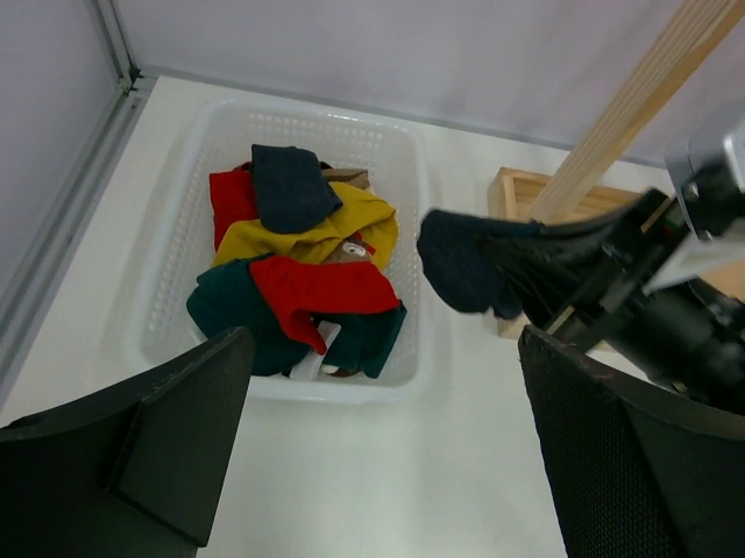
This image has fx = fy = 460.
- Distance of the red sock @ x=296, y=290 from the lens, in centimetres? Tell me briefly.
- About 38.9 centimetres.
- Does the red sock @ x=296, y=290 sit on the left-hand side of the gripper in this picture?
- Yes.
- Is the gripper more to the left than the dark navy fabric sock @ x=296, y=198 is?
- No.
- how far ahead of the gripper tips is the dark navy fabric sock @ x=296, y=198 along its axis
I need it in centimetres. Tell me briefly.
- 28.8 centimetres ahead.
